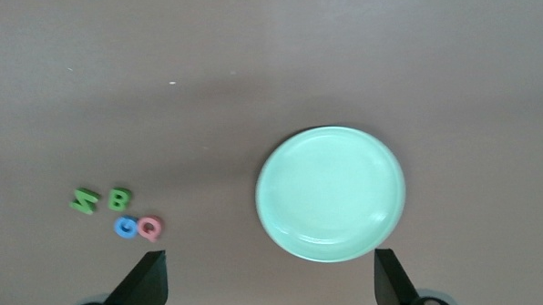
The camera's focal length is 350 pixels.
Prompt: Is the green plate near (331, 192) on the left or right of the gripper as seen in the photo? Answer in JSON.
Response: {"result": "right"}

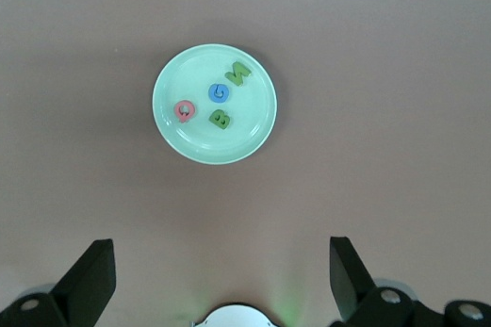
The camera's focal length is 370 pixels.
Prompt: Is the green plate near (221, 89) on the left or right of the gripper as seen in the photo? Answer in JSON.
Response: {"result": "left"}

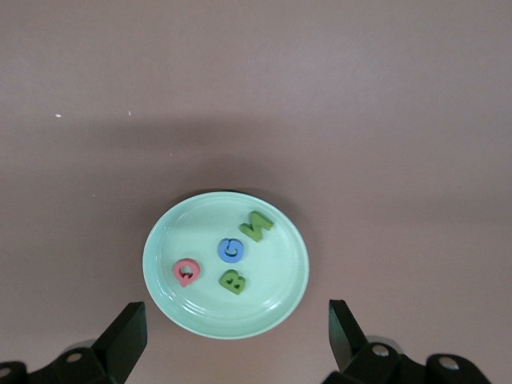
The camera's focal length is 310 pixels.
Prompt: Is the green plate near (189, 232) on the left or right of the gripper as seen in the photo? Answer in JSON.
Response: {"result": "left"}

